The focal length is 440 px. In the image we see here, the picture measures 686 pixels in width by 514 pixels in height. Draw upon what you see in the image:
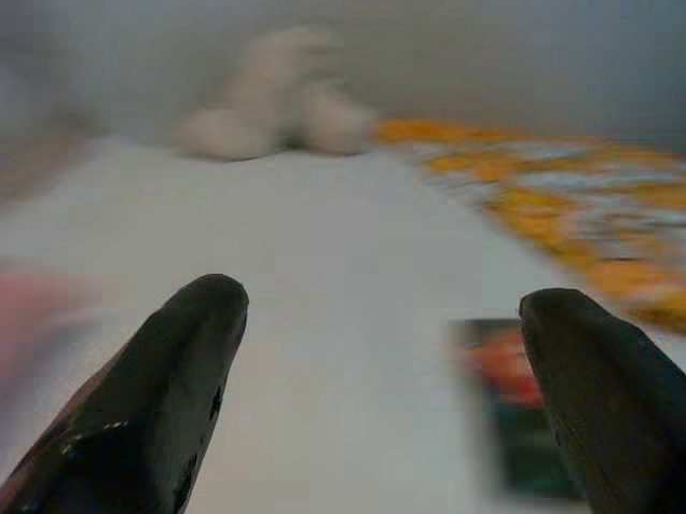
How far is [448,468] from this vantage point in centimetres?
29.3

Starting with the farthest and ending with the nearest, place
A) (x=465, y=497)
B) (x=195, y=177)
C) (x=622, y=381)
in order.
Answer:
(x=195, y=177), (x=465, y=497), (x=622, y=381)

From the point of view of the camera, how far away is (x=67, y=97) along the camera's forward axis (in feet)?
3.223

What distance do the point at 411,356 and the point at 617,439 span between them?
13.20 inches

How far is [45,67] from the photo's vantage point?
913 mm

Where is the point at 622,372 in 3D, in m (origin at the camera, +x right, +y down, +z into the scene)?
(0.043, 0.018, 0.067)

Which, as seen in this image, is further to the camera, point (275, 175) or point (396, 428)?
point (275, 175)

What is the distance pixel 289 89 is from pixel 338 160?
0.625ft

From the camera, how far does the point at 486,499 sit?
0.272 meters

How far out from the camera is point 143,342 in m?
0.071

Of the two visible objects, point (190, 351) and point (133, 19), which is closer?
point (190, 351)

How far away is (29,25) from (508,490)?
1.133 metres

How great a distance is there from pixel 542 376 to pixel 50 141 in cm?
105.4

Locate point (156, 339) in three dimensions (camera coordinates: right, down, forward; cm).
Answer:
(-3.0, 1.4, 7.2)

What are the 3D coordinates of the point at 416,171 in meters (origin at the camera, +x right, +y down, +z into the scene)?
(0.155, -0.179, 0.920)

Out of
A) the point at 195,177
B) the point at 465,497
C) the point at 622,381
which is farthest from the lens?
the point at 195,177

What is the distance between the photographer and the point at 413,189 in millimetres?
835

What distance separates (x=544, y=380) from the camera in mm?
94

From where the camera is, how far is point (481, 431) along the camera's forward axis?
31.6 cm

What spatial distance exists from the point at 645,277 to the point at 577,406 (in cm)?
52.6

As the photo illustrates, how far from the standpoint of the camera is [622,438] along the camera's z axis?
2.59 inches

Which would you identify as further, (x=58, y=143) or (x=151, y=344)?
(x=58, y=143)

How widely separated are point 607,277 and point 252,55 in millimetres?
843
